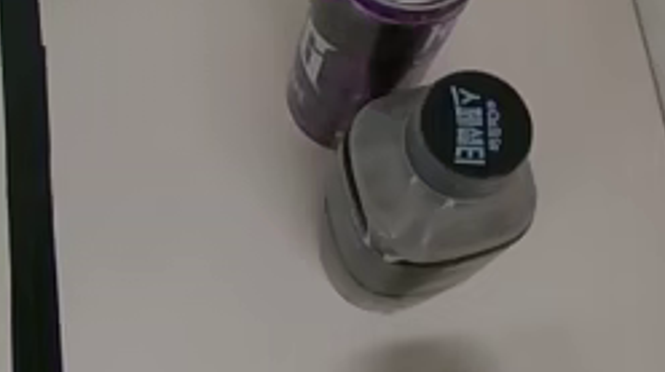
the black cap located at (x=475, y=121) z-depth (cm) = 34.3
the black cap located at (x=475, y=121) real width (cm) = 3.8
